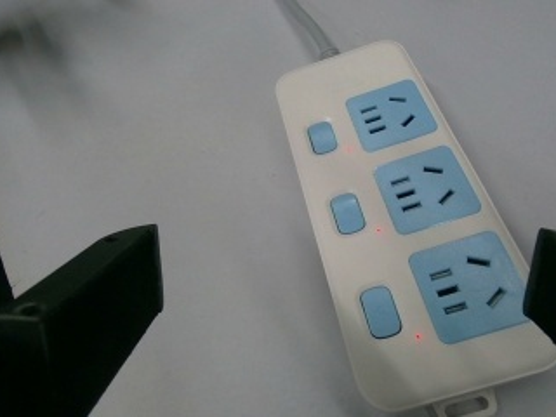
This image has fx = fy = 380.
> width of the power strip (millimetres)?
68 millimeters
> What depth would a depth sensor at the camera report for the power strip (millimetres)?
143 millimeters
